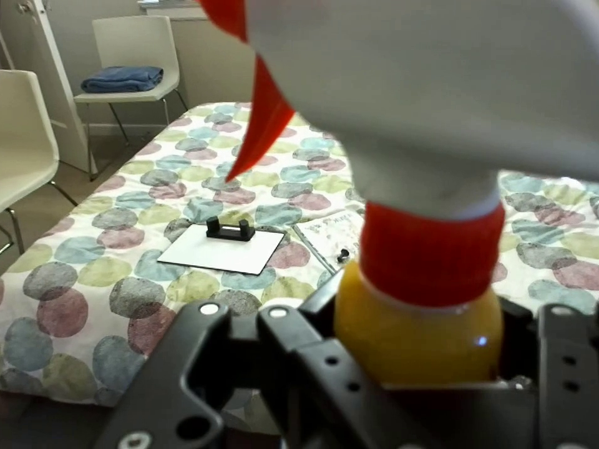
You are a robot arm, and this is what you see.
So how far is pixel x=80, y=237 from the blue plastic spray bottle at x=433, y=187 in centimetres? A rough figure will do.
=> 139 cm
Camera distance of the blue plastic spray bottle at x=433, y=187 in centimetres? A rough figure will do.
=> 9 cm
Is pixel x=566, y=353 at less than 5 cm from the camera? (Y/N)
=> N
